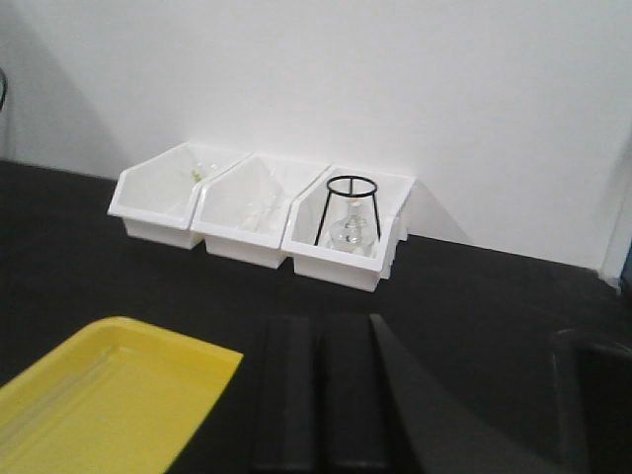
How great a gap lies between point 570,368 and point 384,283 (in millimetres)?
267

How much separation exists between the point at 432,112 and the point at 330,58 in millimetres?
191

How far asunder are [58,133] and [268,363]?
46.55 inches

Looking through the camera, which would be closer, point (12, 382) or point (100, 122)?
point (12, 382)

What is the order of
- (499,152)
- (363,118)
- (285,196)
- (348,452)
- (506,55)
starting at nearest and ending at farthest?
(348,452), (506,55), (499,152), (363,118), (285,196)

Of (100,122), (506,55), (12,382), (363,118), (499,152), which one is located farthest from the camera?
(100,122)

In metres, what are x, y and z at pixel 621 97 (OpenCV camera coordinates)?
(0.432, -0.179, 0.695)

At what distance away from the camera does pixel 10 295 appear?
2.298ft

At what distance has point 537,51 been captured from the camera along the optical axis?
0.71 metres

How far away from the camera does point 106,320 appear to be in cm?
60.7

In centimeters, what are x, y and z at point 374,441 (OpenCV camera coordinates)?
(0.9, 3.4, 7.7)

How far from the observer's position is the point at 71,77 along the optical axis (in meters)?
1.02

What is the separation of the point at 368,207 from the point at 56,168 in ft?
2.63

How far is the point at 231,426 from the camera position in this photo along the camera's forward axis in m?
0.08

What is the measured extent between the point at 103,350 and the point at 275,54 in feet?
1.79

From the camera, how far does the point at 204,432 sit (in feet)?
0.26

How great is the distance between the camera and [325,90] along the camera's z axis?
2.763 feet

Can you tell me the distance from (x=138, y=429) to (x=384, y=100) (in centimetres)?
59.8

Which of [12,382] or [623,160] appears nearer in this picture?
[12,382]

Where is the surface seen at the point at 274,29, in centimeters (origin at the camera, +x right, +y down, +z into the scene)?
(-7.2, -32.9, 82.8)

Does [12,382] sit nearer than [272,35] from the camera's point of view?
Yes

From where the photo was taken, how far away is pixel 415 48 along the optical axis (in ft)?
2.51

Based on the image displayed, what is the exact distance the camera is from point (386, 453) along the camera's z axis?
2.95 inches
